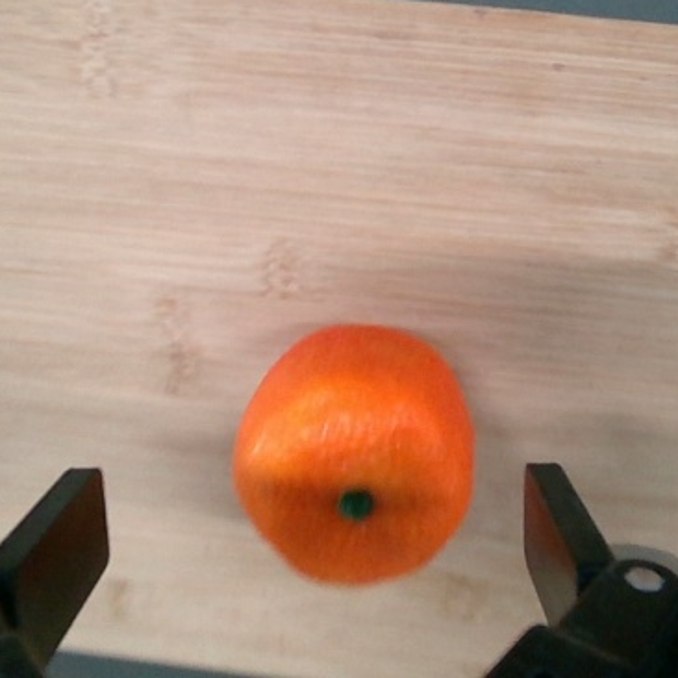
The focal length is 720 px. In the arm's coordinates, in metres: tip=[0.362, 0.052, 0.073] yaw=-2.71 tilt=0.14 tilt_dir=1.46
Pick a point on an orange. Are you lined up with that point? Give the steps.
Orange: pixel (354, 432)
Spot straight below the gripper: (326, 475)
Offset right in the picture ≈ 0.007 m
Offset up in the picture ≈ 0.011 m
Picture right, in the arm's axes = (cos(yaw), sin(yaw)) = (cos(-2.71), sin(-2.71)) = (-0.908, -0.418)
Picture up, in the arm's axes = (-sin(yaw), cos(yaw)) = (0.418, -0.908)
Move = offset right × picture right + offset up × picture up = 0.007 × (-0.908, -0.418) + 0.011 × (0.418, -0.908) = (-0.002, -0.013) m
New position = tip + move = (0.362, 0.052) + (-0.002, -0.013) = (0.360, 0.039) m
Distance to move = √((-0.002)² + (-0.013)²) = 0.013 m
Lined up (within 0.02 m)? 0.013 < 0.02, so yes
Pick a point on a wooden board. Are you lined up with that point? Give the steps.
Wooden board: pixel (108, 188)
Spot straight below the gripper: (326, 475)
Offset right in the picture ≈ -0.072 m
Offset up in the picture ≈ 0.066 m
Picture right, in the arm's axes = (cos(yaw), sin(yaw)) = (cos(-2.71), sin(-2.71)) = (-0.908, -0.418)
Picture up, in the arm's axes = (-sin(yaw), cos(yaw)) = (0.418, -0.908)
Move = offset right × picture right + offset up × picture up = -0.072 × (-0.908, -0.418) + 0.066 × (0.418, -0.908) = (0.093, -0.030) m
New position = tip + move = (0.362, 0.052) + (0.093, -0.030) = (0.455, 0.022) m
Distance to move = √(0.093² + (-0.030)²) = 0.098 m
Lined up (within 0.02 m)? 0.098 ≥ 0.02, so no
